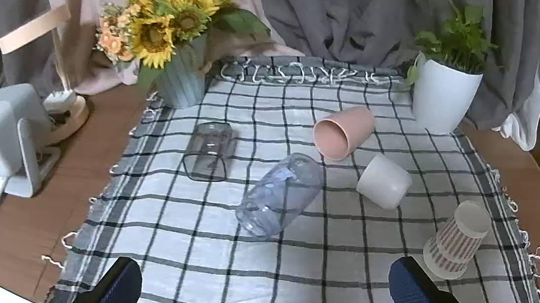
If the white potted plant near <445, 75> stays put and the pink cup near <343, 131> is nudged sideways toward it, is the pink cup near <343, 131> nudged right or left? -> Right
Ranking the objects by how close they appear to the image's bottom edge, closest first, does the white potted plant rank above the pink cup near <343, 131>? -> No
If the pink cup near <343, 131> were nudged slightly rightward in the image, would it get farther sideways from the white potted plant? -> No
Ranked by vertical place in the image, with rank 1 nearest the top edge, which of the white potted plant or the white cup near <385, 182> has the lower-numbered rank? -> The white potted plant
Suppose two copies of the white cup near <385, 182> slid sideways at the same speed in opposite directions. Which way, left or right, is the one that exits the photo first going? -> Right
